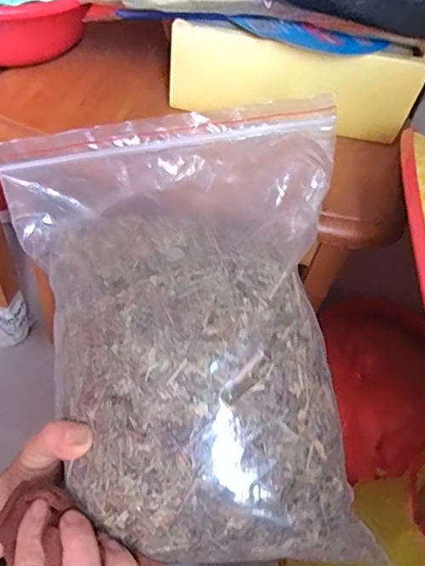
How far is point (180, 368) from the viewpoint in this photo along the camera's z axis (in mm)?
264

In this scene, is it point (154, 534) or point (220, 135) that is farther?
point (220, 135)

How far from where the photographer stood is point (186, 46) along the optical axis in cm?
44.8

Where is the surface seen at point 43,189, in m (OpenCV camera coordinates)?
(-0.123, -0.066, 0.354)

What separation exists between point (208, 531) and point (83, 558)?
71mm

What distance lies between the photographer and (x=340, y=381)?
0.646m

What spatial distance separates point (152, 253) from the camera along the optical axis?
12.32 inches

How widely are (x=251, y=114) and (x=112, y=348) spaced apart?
18.2cm

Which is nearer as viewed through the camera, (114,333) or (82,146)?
(114,333)

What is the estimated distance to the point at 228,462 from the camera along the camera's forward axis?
25.8 cm

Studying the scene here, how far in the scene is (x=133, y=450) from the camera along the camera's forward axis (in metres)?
0.263

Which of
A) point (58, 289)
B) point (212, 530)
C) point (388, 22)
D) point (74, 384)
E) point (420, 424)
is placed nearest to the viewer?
point (212, 530)

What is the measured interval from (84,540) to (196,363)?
0.379 feet

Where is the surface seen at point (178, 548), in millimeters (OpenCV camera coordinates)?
(-20, 157, 266)

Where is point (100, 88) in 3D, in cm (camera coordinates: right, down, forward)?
(-11.5, -19.4, 51.2)

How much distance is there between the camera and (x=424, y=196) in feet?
1.171

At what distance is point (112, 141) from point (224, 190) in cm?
8.4

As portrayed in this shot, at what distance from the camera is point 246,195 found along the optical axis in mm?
350

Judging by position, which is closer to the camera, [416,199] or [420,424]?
[416,199]

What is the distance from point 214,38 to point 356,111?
0.472 ft

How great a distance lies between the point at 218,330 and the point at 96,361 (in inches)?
2.97

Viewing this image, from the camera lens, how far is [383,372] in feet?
2.002

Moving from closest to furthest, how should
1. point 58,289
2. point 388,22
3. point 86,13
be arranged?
point 58,289 < point 388,22 < point 86,13
